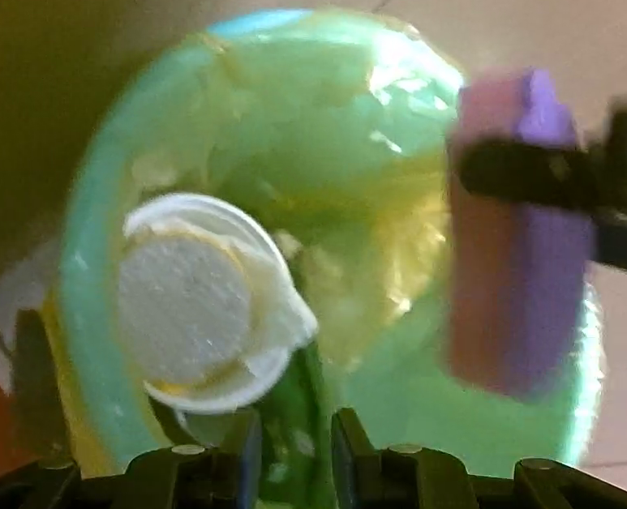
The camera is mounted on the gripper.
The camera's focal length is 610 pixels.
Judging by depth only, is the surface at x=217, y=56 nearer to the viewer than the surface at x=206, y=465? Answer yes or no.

No

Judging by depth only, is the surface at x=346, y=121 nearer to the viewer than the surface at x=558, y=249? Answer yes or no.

No

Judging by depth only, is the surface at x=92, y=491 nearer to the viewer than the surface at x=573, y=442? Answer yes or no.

Yes

